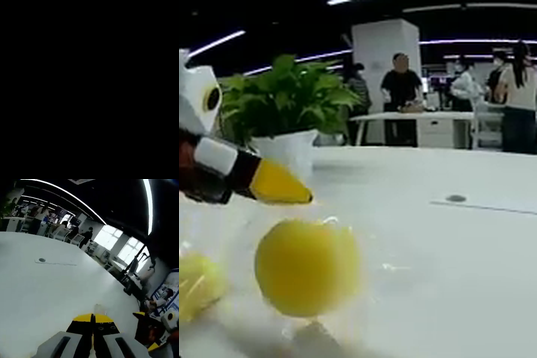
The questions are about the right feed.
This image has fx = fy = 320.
The round yellow silicone sample seen at 306,267 measures 8.3 cm across.
